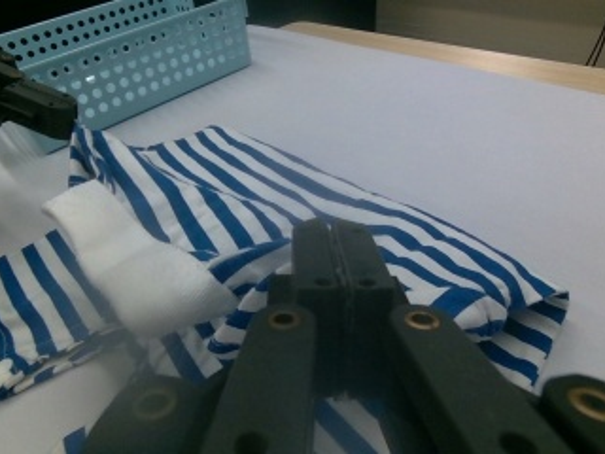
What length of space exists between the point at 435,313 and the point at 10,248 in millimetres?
331

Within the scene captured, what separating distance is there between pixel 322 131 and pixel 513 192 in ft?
0.541

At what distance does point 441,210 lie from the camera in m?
0.265

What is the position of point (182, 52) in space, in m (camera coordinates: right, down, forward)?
(-0.133, -0.193, 0.448)

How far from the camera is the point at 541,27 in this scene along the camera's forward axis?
4.145 ft

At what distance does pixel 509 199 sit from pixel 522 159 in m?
0.049

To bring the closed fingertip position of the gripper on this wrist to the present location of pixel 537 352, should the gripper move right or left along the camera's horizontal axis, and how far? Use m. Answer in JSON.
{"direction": "right", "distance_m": 0.099}

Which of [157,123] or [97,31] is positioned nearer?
[157,123]

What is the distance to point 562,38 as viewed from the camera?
1.244 meters

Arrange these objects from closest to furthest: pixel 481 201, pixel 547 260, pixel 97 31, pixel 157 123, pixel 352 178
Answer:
pixel 547 260 < pixel 481 201 < pixel 352 178 < pixel 157 123 < pixel 97 31

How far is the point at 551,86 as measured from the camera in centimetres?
37.0

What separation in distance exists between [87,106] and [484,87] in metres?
0.387

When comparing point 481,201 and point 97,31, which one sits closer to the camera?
point 481,201

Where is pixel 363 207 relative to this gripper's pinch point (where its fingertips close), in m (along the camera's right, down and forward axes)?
(0.031, -0.018, 0.137)

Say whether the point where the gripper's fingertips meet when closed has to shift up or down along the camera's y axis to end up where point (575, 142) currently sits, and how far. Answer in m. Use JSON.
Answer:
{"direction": "up", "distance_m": 0.067}

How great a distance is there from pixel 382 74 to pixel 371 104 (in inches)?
2.77

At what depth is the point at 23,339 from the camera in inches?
8.89

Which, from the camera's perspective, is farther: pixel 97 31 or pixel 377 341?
pixel 97 31

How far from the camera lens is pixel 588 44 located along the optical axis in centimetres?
120.5

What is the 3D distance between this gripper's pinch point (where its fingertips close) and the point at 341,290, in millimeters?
33

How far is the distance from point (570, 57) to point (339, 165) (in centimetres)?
130.4

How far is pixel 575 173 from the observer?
274 mm

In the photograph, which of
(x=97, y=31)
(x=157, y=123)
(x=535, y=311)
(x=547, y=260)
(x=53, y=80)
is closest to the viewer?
(x=535, y=311)

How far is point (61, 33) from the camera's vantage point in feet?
1.722

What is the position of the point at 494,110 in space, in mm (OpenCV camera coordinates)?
(162, -98, 350)

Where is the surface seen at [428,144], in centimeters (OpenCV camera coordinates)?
(9.8, -6.4, 32.4)

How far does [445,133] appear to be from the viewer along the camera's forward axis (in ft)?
1.094
